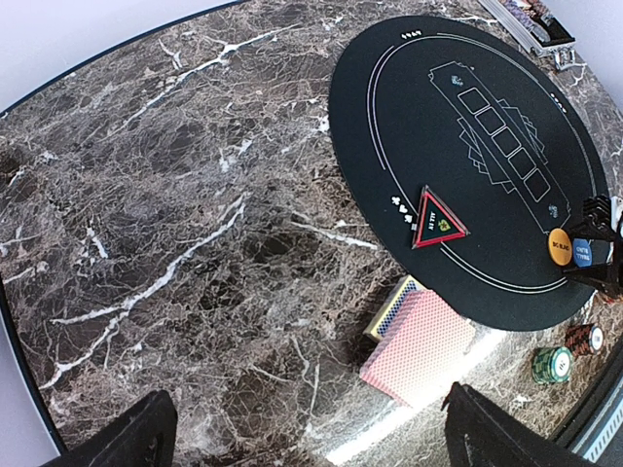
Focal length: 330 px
**How long is a straight line from the fingertips to the red triangle marker at column 440, row 226? Tell me briefly.**
10.9 inches away.

